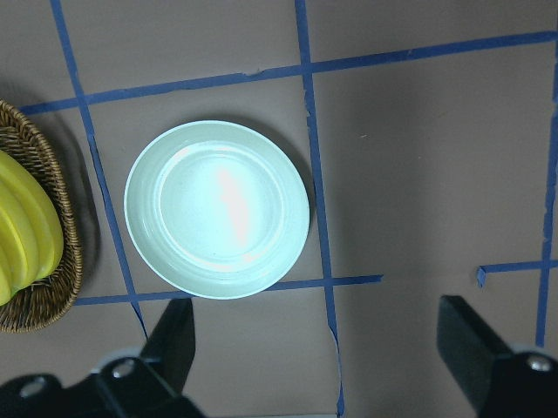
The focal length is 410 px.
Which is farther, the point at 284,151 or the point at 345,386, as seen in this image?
the point at 345,386

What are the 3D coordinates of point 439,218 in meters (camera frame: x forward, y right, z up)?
(0.438, 0.165, -0.011)

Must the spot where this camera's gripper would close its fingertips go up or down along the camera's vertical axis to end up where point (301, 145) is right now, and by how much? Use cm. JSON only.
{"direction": "up", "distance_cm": 10.4}

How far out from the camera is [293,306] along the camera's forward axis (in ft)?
1.588

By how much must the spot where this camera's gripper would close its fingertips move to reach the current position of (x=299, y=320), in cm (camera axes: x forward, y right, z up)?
(33.0, 0.5, -9.6)

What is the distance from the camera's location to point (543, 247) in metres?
0.440

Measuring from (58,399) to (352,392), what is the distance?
1.585 ft

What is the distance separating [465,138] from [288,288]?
0.251 m

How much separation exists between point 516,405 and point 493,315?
44.4cm

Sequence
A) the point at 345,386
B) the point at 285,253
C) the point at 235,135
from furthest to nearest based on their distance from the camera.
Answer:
the point at 345,386 → the point at 285,253 → the point at 235,135

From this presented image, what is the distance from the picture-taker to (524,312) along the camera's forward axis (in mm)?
465

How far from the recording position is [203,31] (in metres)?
0.399

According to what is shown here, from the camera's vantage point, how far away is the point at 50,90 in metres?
0.427

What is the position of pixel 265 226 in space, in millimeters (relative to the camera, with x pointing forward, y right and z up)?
(446, -22, -21)

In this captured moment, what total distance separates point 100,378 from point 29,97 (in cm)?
43.5

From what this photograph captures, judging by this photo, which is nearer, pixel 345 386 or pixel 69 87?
pixel 69 87

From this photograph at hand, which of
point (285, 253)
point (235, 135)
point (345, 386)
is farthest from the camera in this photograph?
point (345, 386)

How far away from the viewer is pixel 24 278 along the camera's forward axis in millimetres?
415

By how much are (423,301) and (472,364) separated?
37.3cm

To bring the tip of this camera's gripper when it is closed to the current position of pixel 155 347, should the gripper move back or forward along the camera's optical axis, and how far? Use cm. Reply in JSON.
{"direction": "back", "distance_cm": 4.8}

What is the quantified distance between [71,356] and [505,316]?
1.773ft

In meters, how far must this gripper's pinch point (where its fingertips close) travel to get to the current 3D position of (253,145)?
0.277

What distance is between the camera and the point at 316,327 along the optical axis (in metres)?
0.491

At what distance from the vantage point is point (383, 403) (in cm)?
51.8

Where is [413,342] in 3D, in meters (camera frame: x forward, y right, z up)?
(0.487, 0.153, -0.161)

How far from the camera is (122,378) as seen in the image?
95mm
